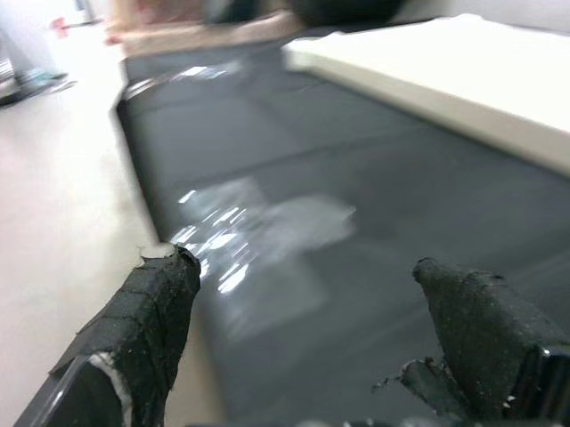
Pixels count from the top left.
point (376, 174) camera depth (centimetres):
32.6
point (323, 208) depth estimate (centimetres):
28.6
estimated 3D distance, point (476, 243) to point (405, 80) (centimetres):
27.5
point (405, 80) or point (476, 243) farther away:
point (405, 80)
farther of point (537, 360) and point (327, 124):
point (327, 124)
